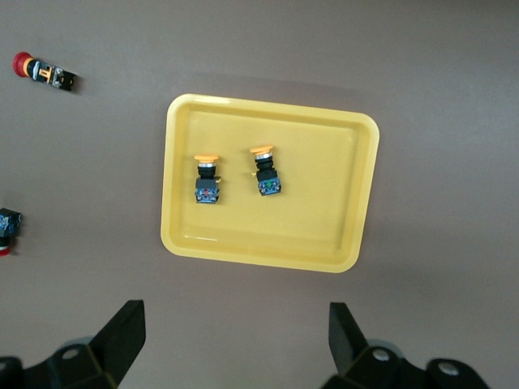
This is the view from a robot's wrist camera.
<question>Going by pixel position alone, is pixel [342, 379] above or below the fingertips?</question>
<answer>below</answer>
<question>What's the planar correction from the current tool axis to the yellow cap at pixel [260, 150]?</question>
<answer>right: 0.013 meters / up: 0.092 meters</answer>
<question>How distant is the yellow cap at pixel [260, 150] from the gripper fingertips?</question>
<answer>0.359 meters</answer>
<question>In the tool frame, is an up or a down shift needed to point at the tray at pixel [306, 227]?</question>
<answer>down</answer>
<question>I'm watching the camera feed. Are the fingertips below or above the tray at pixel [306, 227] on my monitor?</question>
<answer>below</answer>
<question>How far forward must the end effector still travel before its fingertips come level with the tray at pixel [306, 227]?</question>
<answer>0.381 meters</answer>
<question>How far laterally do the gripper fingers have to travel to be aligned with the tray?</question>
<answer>right: 0.093 meters</answer>
